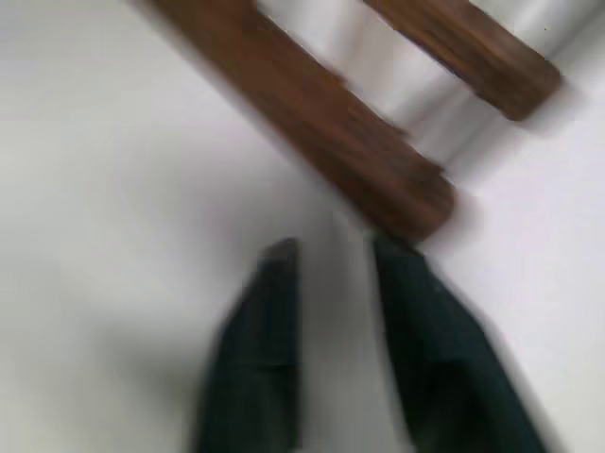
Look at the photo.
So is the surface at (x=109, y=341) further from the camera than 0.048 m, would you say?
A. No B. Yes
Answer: B
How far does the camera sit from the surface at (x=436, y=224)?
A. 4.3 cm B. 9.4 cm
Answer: B
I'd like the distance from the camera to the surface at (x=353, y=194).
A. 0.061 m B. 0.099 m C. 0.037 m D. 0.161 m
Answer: B
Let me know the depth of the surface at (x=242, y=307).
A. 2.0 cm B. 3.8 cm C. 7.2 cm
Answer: C
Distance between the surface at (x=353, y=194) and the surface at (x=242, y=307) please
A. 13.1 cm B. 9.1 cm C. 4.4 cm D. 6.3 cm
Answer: C
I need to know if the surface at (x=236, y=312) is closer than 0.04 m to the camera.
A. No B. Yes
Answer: A
